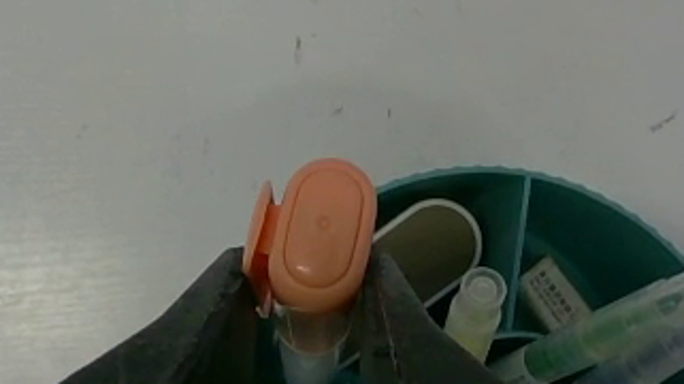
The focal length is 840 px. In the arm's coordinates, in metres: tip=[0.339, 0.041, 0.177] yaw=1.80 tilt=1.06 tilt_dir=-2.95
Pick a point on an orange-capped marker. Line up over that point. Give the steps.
Orange-capped marker: at (307, 250)
Where the gripper would land: (305, 272)
Gap right in the picture ≈ 0.000 m
Gap up in the picture ≈ 0.001 m
Picture right, in the arm's axes = (cos(yaw), sin(yaw)) = (cos(1.80), sin(1.80)) = (-0.227, 0.974)
Picture up, in the arm's axes = (-sin(yaw), cos(yaw)) = (-0.974, -0.227)
Move = gap right * picture right + gap up * picture up = 0.000 * (-0.227, 0.974) + 0.001 * (-0.974, -0.227) = (-0.001, 0.000) m
Target = tip + move = (0.339, 0.041) + (-0.001, 0.000) = (0.338, 0.041) m
Distance to move = sqrt((-0.001)^2 + 0.000^2) = 0.001 m
Already lined up (within 0.02 m)? 0.001 < 0.02, so yes
